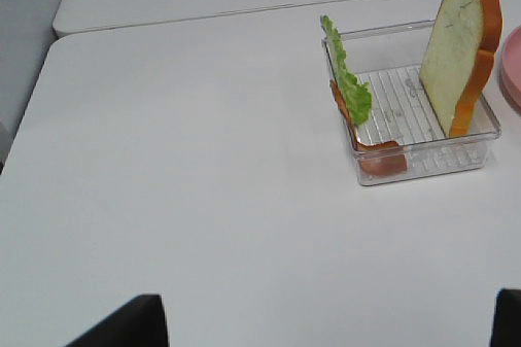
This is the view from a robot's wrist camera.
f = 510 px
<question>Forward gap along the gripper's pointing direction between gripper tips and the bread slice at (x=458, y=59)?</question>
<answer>Looks like 38.0 cm.</answer>
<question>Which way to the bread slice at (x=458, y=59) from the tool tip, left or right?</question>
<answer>The answer is right.</answer>
